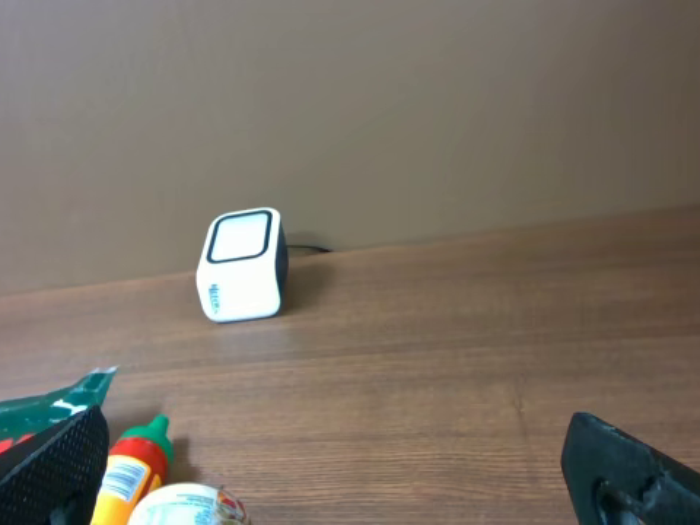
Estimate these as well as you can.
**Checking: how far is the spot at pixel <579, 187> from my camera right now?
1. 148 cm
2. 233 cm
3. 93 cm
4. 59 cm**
4

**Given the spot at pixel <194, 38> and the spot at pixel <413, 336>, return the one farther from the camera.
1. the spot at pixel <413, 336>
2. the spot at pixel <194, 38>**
2

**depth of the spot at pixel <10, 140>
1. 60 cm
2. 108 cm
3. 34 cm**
1

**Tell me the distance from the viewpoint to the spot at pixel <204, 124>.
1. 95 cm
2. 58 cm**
2

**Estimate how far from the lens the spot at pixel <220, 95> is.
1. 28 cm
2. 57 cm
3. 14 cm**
2

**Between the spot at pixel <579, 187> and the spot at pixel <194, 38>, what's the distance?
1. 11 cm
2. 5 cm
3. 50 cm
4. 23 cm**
3

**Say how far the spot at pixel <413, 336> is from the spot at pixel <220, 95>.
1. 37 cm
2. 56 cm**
1

